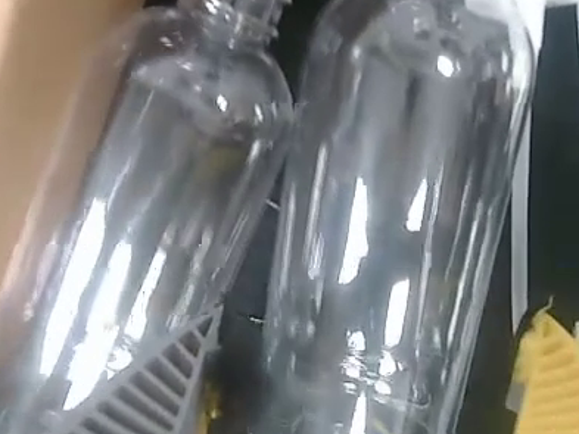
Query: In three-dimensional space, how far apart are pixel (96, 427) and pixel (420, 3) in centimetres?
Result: 8.5 centimeters.
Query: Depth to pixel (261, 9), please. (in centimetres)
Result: 12.0 centimeters.
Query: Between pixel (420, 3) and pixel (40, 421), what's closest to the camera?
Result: Pixel (420, 3).
